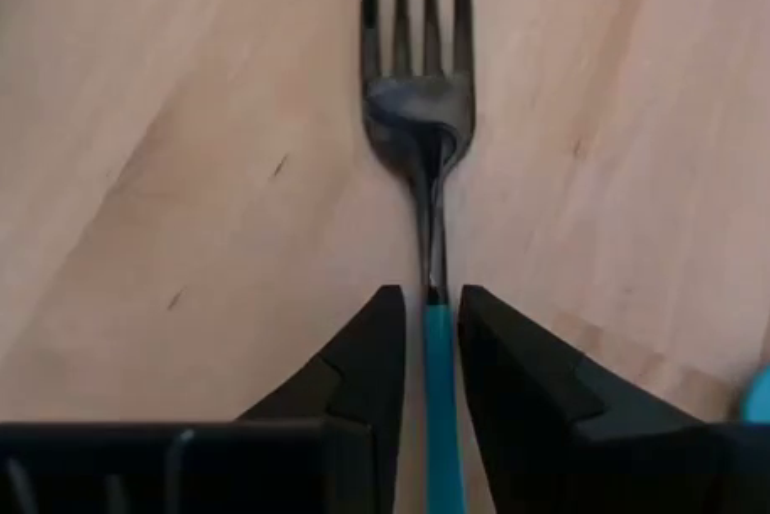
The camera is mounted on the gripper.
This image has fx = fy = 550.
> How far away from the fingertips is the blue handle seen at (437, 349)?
0.014 m.
